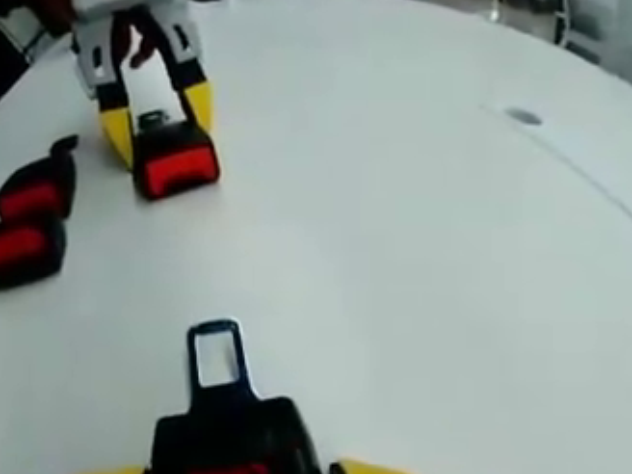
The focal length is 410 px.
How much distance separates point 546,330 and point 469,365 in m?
0.049

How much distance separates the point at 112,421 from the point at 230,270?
0.090m

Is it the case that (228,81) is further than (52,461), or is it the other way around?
(228,81)

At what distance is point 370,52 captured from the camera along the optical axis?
0.527 meters

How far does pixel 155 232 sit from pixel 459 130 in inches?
10.15

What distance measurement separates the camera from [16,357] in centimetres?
14.4

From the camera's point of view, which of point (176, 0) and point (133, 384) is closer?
point (133, 384)

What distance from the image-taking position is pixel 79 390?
0.136 meters

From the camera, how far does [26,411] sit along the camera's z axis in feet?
0.407

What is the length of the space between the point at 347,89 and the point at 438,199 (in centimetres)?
20.2

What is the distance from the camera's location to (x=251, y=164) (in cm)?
27.2

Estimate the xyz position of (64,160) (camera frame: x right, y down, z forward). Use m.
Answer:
(-0.174, -0.060, 0.246)

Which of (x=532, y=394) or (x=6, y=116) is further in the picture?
(x=6, y=116)

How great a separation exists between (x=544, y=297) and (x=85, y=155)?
1.142 feet

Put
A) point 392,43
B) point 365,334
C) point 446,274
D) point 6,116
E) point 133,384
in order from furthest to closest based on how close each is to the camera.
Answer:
point 392,43
point 6,116
point 446,274
point 365,334
point 133,384

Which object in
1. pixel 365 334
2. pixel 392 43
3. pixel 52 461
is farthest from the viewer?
pixel 392 43

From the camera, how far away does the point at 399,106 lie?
1.179 ft

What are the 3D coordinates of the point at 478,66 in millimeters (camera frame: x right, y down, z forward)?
(243, -246, 517)

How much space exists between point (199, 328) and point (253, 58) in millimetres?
450

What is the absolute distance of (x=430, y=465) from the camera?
12.0cm

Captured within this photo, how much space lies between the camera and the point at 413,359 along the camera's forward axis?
0.505 feet

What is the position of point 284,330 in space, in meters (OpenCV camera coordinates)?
(-0.013, 0.038, 0.164)

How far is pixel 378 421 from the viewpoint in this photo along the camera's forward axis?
133 mm
